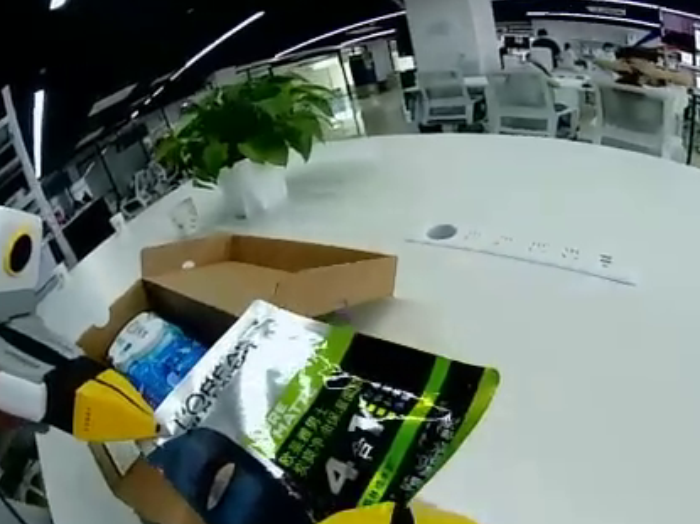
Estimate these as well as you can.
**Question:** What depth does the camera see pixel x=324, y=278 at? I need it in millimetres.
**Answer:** About 262 mm.

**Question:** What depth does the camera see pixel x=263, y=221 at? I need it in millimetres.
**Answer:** About 700 mm.

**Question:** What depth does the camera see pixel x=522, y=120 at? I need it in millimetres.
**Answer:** About 2253 mm.

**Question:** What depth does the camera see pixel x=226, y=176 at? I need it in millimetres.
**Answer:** About 705 mm.

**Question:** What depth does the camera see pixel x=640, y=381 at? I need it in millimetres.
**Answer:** About 194 mm.

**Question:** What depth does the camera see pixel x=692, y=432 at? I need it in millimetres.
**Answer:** About 140 mm.

